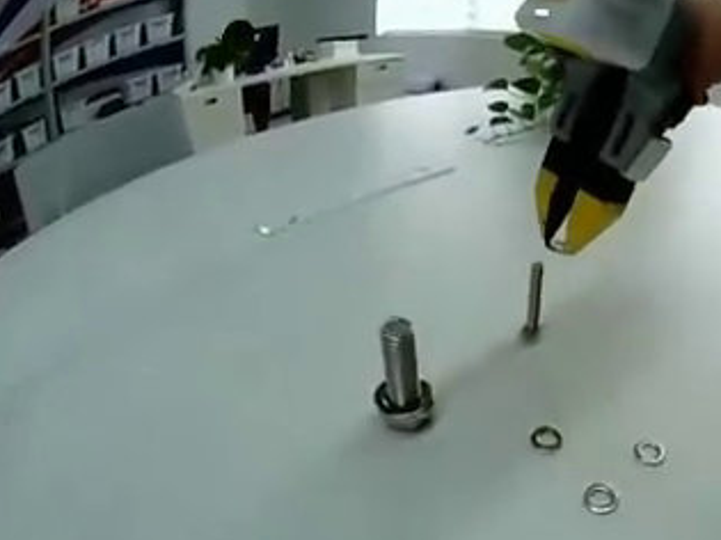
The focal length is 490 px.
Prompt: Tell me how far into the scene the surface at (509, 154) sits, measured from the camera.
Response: Somewhere near 774 millimeters.

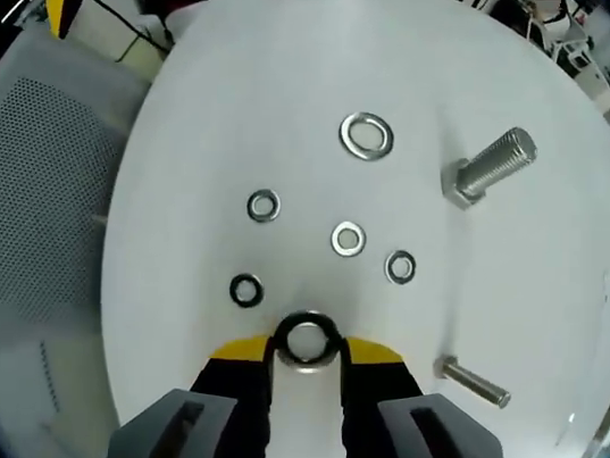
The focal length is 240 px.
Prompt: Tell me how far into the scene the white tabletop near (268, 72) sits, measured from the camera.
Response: Somewhere near 152 millimeters.

